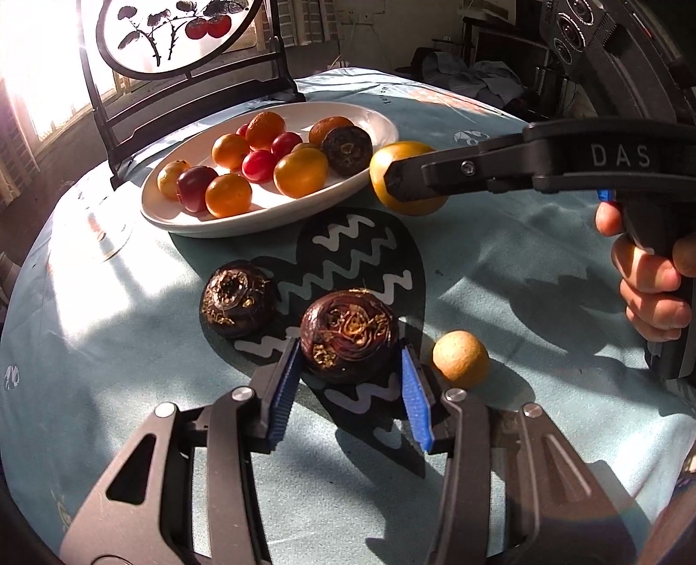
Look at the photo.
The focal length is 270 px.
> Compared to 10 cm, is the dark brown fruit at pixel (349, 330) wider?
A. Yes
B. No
B. No
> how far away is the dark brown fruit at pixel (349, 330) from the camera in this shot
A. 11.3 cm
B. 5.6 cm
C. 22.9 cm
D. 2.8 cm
A. 11.3 cm
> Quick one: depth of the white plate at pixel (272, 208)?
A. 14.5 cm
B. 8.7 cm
A. 14.5 cm
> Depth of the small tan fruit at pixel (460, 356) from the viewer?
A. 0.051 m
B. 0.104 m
B. 0.104 m
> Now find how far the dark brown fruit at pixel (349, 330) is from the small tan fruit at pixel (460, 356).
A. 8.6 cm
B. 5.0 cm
B. 5.0 cm
